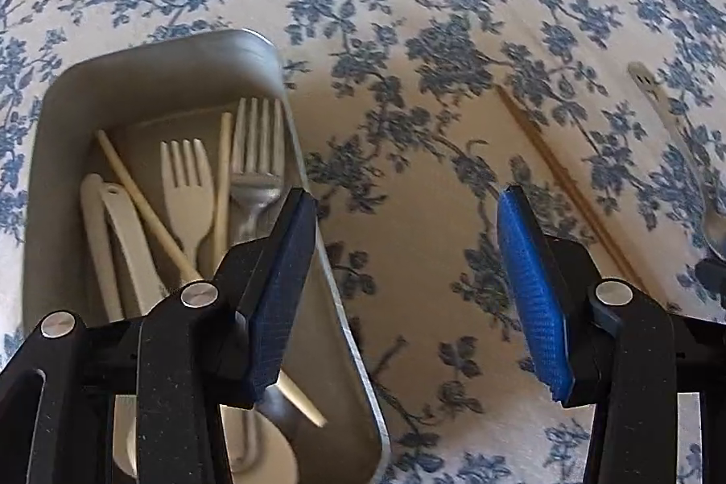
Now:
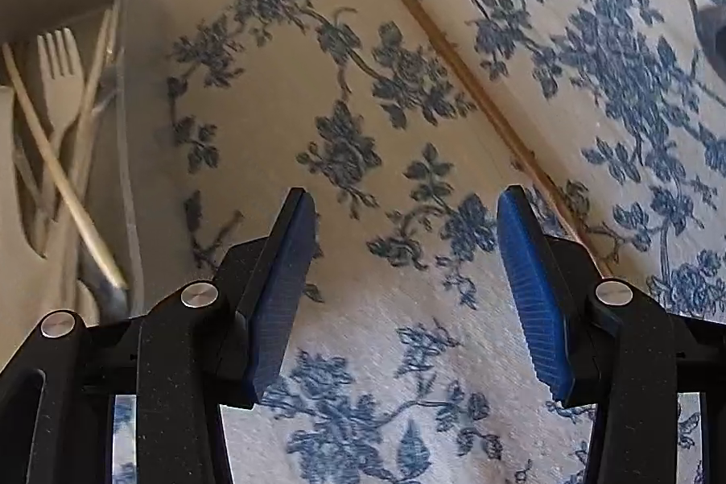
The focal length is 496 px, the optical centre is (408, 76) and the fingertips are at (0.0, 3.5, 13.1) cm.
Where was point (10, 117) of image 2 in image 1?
[140, 230]
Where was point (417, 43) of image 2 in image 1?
[543, 178]
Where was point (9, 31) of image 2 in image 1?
[107, 119]
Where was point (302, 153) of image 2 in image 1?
[455, 283]
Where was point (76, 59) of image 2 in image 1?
[205, 172]
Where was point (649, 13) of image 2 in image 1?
[721, 148]
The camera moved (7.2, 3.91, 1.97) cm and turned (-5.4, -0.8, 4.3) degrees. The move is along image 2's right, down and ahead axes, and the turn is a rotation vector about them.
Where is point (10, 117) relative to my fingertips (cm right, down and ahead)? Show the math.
In image 1: (140, 230)
Lens distortion: too large to triangulate
Estimated depth ≈ 17.0 cm
Right of the camera ≈ -17.9 cm
Down from the camera ≈ 1.9 cm
Offset = (right, down, depth) - fingertips = (-17.9, 1.9, 17.0) - (0.0, 3.5, 13.1) = (-17.9, -1.6, 3.9) cm
Between the fingers? no
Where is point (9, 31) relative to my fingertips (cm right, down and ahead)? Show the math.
In image 1: (107, 119)
Lens distortion: too large to triangulate
Estimated depth ≈ 21.7 cm
Right of the camera ≈ -23.1 cm
Down from the camera ≈ -2.6 cm
Offset = (right, down, depth) - fingertips = (-23.1, -2.6, 21.7) - (0.0, 3.5, 13.1) = (-23.1, -6.1, 8.6) cm
Between the fingers? no
